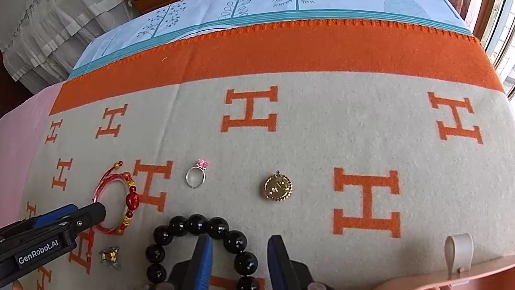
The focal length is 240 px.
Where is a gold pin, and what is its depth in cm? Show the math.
Location: (277, 189)
Edge pixels: (265, 196), (289, 179)
Span in pixels = sqrt((289 - 265)^2 + (196 - 179)^2) = 29 px
Physical span ≈ 2.0 cm
Distance from the camera = focal length * physical span / span in pixels = 240 * 2.0 / 29 = 16.6 cm
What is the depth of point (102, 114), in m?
0.271
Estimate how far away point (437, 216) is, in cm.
12.0
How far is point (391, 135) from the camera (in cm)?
14.8
